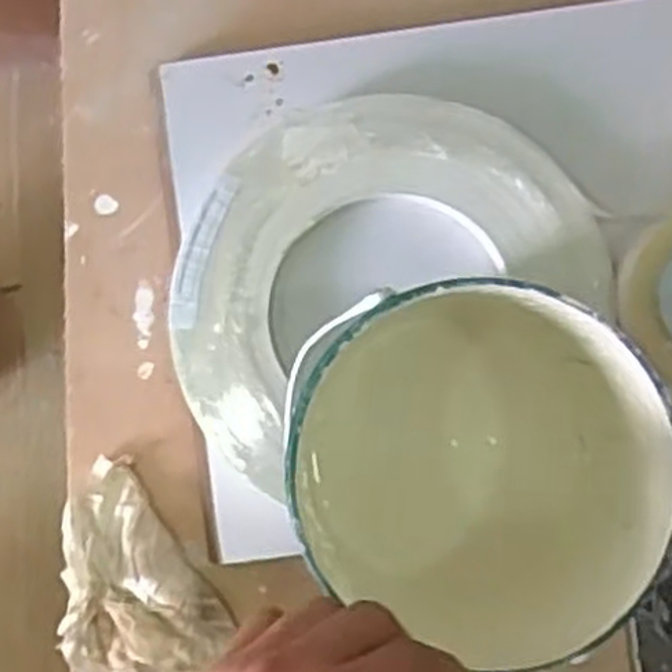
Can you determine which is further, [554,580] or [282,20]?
[282,20]

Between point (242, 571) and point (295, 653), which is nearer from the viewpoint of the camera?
point (295, 653)

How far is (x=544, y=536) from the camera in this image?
1.951ft

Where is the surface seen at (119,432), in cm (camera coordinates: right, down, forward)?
(-15.0, 6.7, 68.4)

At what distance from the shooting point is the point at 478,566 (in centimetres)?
60.2

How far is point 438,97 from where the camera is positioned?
2.152ft

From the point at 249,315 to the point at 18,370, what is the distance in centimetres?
68.1

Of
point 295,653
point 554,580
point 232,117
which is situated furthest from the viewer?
point 232,117

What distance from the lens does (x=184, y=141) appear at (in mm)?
671

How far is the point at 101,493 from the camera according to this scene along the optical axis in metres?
0.674

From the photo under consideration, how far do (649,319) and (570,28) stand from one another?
0.188m

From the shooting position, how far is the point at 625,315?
2.050ft

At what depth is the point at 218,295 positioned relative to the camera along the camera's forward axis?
642mm

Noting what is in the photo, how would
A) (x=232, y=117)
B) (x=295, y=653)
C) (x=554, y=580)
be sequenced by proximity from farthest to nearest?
(x=232, y=117) > (x=554, y=580) > (x=295, y=653)

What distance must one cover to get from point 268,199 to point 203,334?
0.319 feet

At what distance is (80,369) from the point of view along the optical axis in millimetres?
684

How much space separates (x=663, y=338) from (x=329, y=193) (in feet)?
0.736

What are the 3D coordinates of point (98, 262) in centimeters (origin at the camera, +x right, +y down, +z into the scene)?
(-16.5, -5.1, 69.1)

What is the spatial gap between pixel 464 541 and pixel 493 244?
0.187m

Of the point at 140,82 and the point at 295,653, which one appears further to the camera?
the point at 140,82

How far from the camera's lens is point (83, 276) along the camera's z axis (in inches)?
27.17

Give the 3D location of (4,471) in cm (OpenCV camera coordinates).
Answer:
(-41.3, 16.9, 122.6)

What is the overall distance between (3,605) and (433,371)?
0.832 meters
